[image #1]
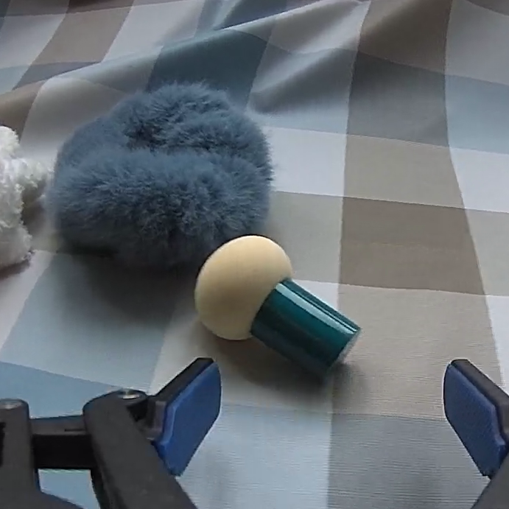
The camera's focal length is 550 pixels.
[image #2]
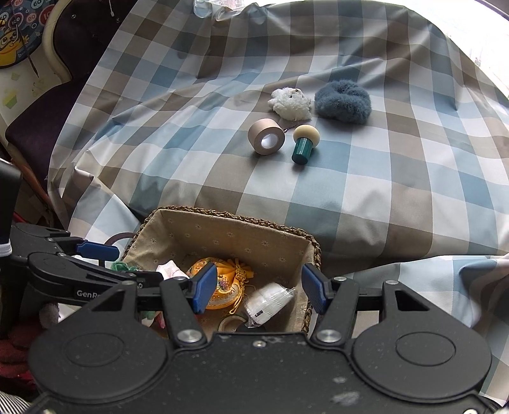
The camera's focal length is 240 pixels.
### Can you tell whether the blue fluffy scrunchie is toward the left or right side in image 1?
Left

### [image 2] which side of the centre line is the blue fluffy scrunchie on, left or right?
Right

